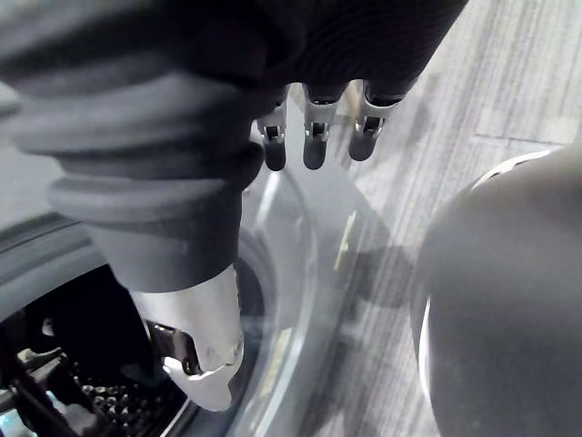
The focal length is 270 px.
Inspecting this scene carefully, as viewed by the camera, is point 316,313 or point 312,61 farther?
point 316,313

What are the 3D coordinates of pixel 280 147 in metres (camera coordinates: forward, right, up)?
(0.150, -0.002, 0.044)

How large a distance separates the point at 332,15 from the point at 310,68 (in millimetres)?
13

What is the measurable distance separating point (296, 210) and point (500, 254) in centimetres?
22.3

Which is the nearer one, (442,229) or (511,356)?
(511,356)

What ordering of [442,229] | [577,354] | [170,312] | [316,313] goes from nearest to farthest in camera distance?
[170,312] < [577,354] < [442,229] < [316,313]

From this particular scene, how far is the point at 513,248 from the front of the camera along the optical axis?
0.115 m

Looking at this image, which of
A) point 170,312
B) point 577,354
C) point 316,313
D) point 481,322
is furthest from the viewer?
point 316,313

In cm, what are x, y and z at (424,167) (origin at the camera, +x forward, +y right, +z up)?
(57.5, 29.2, 12.5)

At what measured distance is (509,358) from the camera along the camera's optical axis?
10.0 centimetres

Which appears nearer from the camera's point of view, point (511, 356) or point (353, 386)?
point (511, 356)

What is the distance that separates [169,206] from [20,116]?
0.027m

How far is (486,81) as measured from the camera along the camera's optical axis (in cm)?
55.1

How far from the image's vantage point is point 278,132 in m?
0.140

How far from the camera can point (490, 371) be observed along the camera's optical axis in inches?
4.06

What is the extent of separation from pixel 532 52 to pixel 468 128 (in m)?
0.185

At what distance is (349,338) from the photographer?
0.582 m

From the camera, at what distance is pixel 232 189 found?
0.190ft

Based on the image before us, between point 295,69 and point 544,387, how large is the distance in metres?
0.139

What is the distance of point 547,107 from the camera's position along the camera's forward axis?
1.635 feet

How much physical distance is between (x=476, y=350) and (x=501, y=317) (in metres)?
0.017

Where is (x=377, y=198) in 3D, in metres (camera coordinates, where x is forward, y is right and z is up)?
(0.607, 0.207, 0.064)

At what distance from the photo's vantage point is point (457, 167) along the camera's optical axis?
0.547 m
